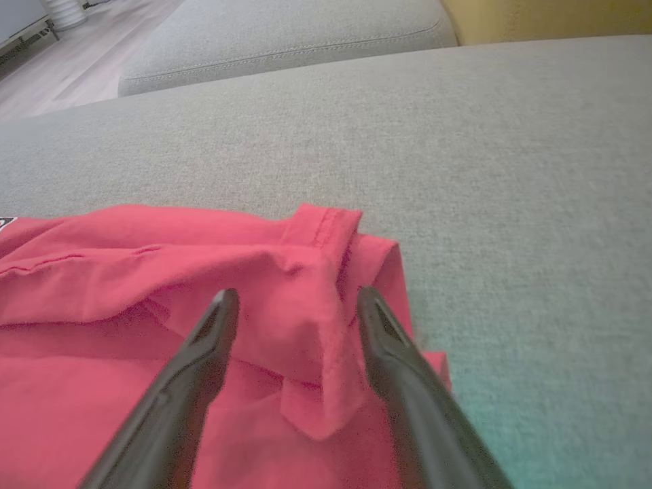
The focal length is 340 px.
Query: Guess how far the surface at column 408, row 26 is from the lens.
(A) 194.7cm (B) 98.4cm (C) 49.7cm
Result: C
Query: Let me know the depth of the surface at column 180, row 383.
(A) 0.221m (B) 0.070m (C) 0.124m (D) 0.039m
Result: B
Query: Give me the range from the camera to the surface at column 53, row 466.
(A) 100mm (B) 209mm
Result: A
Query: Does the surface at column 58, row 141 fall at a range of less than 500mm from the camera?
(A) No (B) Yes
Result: B
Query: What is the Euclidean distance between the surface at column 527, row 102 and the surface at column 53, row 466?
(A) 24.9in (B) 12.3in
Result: B
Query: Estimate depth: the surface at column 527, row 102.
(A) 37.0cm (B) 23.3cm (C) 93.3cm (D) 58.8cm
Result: B
